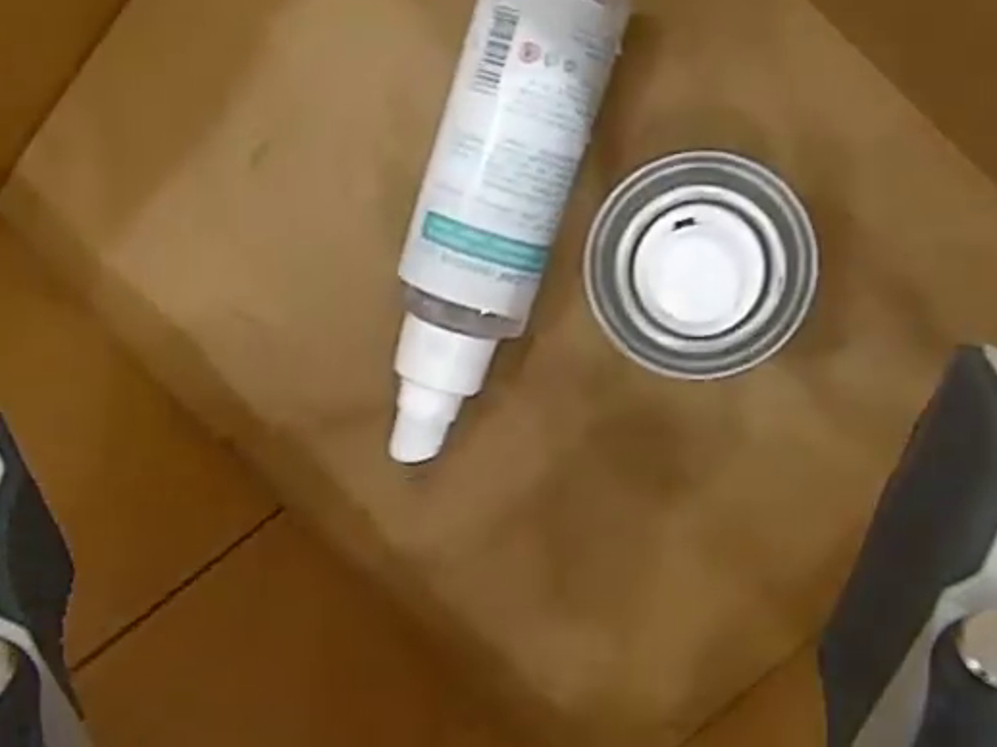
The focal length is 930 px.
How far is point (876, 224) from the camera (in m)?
0.264
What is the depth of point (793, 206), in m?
0.245
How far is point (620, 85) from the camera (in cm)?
27.2
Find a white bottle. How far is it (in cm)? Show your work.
Location: (539, 49)
Endpoints: (420, 196), (552, 239)
Span in the image = sqrt((552 - 420)^2 + (239 - 196)^2) = 139 px
Actual span: about 3.8 cm
Distance = focal length * actual span / span in the image = 930 * 3.8 / 139 = 25.4 cm
